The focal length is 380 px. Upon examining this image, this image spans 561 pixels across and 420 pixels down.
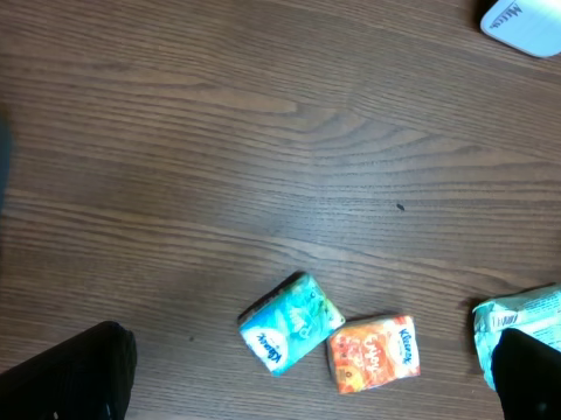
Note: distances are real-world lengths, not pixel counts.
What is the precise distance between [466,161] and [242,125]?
0.217m

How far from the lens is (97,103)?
326 mm

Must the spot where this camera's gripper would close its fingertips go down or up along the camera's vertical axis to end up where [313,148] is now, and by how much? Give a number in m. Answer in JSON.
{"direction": "up", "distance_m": 0.089}

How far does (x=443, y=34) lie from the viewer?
14.11 inches

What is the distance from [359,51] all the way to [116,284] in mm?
297

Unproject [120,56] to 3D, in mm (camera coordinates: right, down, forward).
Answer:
(-133, -129, 329)

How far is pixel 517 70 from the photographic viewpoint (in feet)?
1.197

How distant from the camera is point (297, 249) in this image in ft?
1.108

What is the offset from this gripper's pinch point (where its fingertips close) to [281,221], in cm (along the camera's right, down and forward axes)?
(-0.5, -2.4, 24.2)

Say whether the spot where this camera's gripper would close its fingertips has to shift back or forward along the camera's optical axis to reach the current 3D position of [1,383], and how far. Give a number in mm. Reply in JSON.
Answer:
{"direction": "back", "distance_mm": 28}

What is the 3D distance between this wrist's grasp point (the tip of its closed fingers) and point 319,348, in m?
0.259

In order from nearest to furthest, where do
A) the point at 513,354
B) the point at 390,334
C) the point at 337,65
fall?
the point at 513,354 < the point at 390,334 < the point at 337,65

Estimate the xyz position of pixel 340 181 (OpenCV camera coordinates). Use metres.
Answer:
(0.055, -0.026, 0.343)

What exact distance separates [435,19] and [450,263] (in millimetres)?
238

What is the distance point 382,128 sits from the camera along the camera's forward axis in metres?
0.349

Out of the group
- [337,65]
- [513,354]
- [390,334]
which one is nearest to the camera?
[513,354]

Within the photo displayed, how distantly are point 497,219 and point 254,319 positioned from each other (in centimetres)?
25.2

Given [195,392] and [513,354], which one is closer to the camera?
[513,354]

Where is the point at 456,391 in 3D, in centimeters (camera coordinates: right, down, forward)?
(16.8, 17.4, 34.8)

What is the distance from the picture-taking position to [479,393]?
1.151ft

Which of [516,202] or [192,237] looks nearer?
[192,237]

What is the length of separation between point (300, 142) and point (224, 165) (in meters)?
0.070

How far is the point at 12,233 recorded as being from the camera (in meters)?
0.317

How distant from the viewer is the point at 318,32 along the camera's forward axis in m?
0.346

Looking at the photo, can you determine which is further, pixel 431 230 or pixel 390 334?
pixel 431 230

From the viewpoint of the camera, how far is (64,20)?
1.069ft

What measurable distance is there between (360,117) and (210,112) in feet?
0.442
